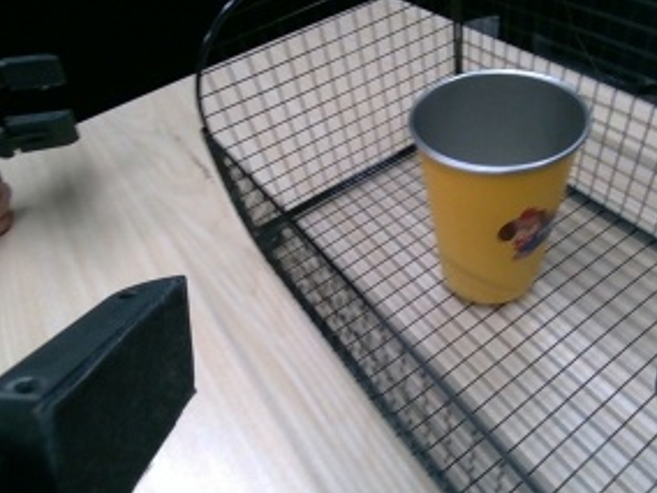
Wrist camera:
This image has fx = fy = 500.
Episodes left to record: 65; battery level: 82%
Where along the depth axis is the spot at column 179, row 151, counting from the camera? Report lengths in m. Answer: 0.493 m
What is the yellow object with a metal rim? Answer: A cup
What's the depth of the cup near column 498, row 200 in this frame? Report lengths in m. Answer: 0.225 m
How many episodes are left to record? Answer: 65 episodes
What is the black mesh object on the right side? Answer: A wire basket
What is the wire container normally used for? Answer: It is used for holding or carrying things.
